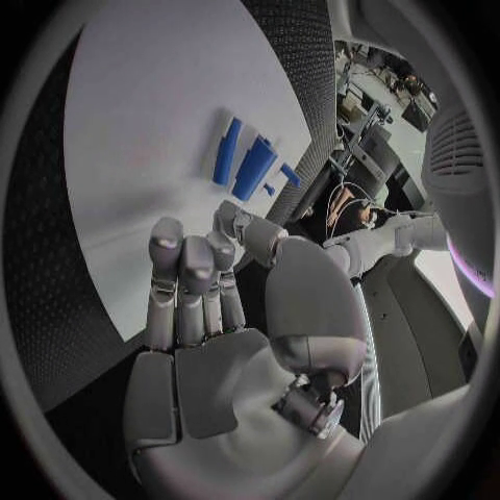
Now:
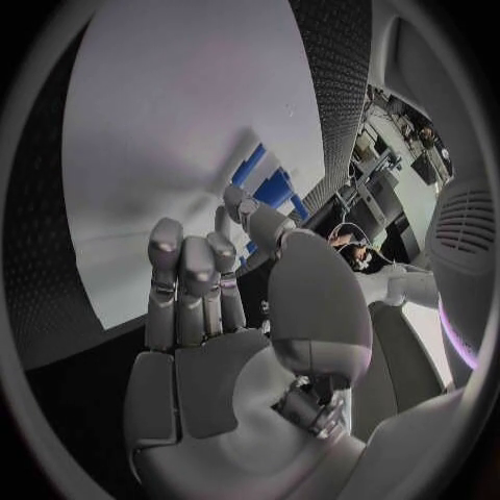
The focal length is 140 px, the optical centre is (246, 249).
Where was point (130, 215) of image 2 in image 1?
[130, 213]
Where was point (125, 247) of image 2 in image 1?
[130, 246]
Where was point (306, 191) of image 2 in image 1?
[296, 160]
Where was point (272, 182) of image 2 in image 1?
[254, 151]
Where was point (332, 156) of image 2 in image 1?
[316, 122]
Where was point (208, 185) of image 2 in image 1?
[196, 170]
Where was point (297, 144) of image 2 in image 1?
[274, 114]
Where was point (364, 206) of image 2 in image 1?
[360, 166]
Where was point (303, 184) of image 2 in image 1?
[291, 154]
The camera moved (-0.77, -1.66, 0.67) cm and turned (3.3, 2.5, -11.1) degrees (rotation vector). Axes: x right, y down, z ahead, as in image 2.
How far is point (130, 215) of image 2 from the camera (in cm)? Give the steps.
Same point in image 1: (130, 213)
Lens distortion: too large to triangulate
Estimated depth ≈ 8.2 cm
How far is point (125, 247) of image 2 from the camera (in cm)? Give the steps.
Same point in image 1: (130, 246)
Lens distortion: too large to triangulate
Estimated depth ≈ 9.7 cm
